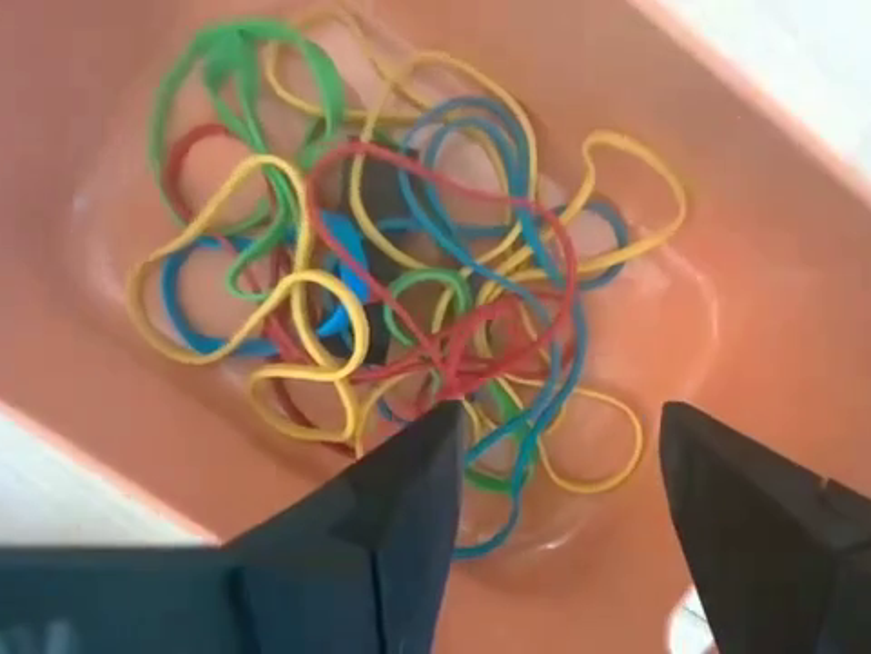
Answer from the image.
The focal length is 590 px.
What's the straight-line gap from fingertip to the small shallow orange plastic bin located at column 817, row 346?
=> 6.9 cm from the fingertips.
